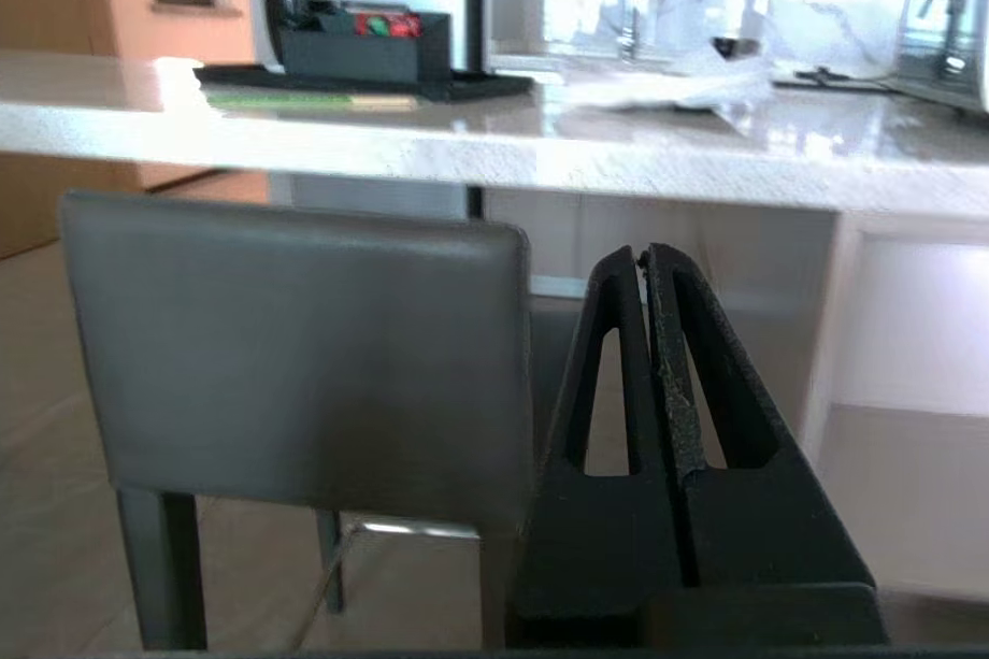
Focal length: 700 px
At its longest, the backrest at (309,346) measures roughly 14.2 inches.
